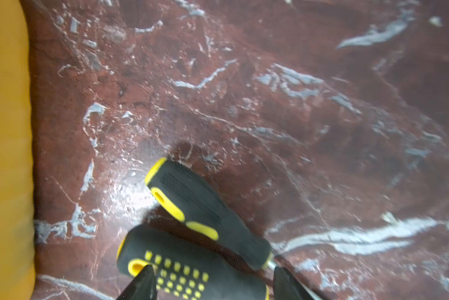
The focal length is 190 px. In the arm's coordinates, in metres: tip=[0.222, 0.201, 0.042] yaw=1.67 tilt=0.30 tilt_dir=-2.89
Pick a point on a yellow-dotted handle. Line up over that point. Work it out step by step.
Yellow-dotted handle: at (191, 278)
Spot straight below the gripper: (216, 250)
Error right in the image: about -0.013 m
Error up in the image: about -0.010 m
Image right, in the arm's axes = (cos(yaw), sin(yaw)) = (cos(1.67), sin(1.67)) = (-0.099, 0.995)
Image up, in the arm's axes = (-sin(yaw), cos(yaw)) = (-0.995, -0.099)
Move = error right * image right + error up * image up = -0.013 * (-0.099, 0.995) + (-0.010) * (-0.995, -0.099) = (0.011, -0.012) m
Goal = tip + move = (0.222, 0.201) + (0.011, -0.012) = (0.233, 0.189) m
Length of the move = sqrt(0.011^2 + (-0.012)^2) = 0.016 m
Lined up to begin with (within 0.02 m)? 0.016 < 0.02, so yes
